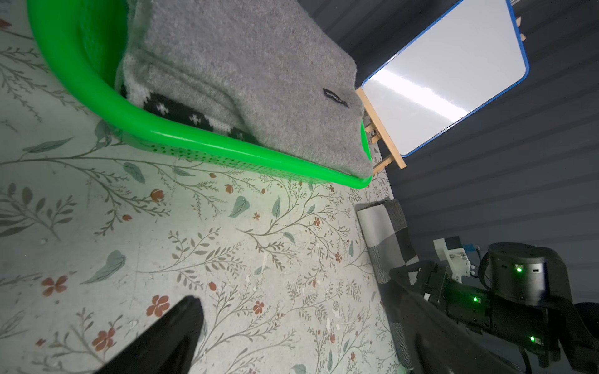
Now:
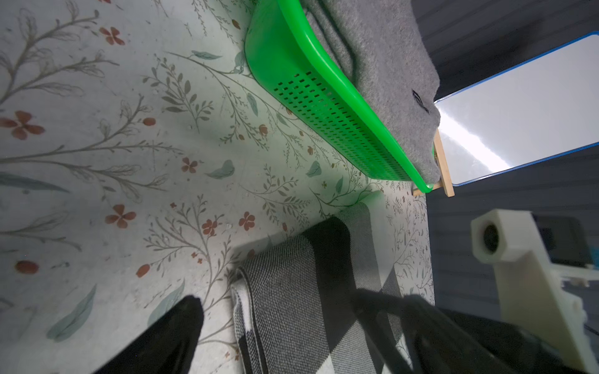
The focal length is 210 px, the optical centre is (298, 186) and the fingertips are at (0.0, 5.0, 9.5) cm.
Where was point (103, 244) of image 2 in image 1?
out of view
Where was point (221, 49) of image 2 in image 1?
[70, 129]
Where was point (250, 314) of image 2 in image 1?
out of view
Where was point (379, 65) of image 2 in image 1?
[260, 92]
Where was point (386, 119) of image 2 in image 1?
[291, 139]
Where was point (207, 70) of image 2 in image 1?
[54, 162]
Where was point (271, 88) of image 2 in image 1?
[150, 149]
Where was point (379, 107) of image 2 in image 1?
[278, 131]
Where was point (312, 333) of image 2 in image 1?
out of view
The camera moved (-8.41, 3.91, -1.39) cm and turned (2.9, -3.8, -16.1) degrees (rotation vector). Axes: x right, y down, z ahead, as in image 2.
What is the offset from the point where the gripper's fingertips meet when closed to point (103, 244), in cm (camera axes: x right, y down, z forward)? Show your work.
Same point in image 1: out of view, so can't triangulate
Estimated depth ≈ 12.7 cm
Right of the camera ≈ -11.8 cm
Down from the camera ≈ 3.3 cm
From the fingertips = (right, down, depth) - fingertips = (-11.8, 3.3, 12.7) - (0.0, 5.0, 9.5) = (-11.8, -1.7, 3.2) cm
Would closing now pinch that exact spot? no
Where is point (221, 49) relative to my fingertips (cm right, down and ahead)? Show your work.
Same point in image 1: (70, 129)
Lens distortion: small
Without the rotation = (70, 129) rotated by (-2.9, 3.8, 16.1) degrees = (123, 89)
Parallax in x = 123 - 221 = -98 px
Pixels from centre = 123 - 298 = -175 px
Depth = (focal length × move right - pixels from centre × move ahead) / parallax = (210 × (-8.41) - (-175) × (-1.39)) / (-98) = (-1766.1 - 243.25) / (-98) = -2009.35 / (-98) = 20.5 cm
Right of the camera ≈ -7.6 cm
Down from the camera ≈ -12.5 cm
From the fingertips = (right, down, depth) - fingertips = (-7.6, -12.5, 20.5) - (0.0, 5.0, 9.5) = (-7.6, -17.5, 11.0) cm
Would closing now pinch that exact spot? no
